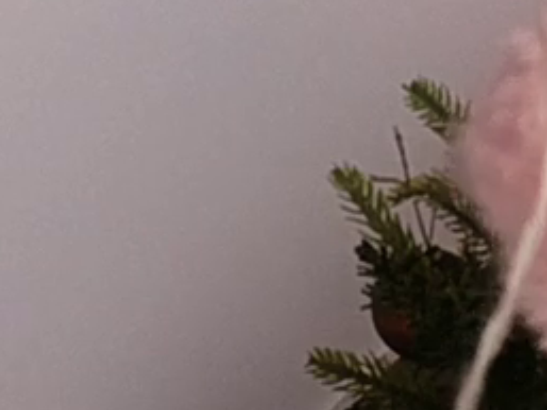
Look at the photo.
measured distance the surface at [460, 90] to the surface at [241, 188]: 28.4 cm
the surface at [333, 105] distance from lens: 70.5 cm
range offset the surface at [299, 215] behind the surface at [98, 71]: 11.3 cm
3D distance between the surface at [169, 60] and the surface at [299, 215]: 20.1 cm
the surface at [169, 60] depth from viewpoint: 62.3 cm
depth to the surface at [241, 188]: 67.5 cm
camera range to the surface at [243, 20]: 64.7 cm
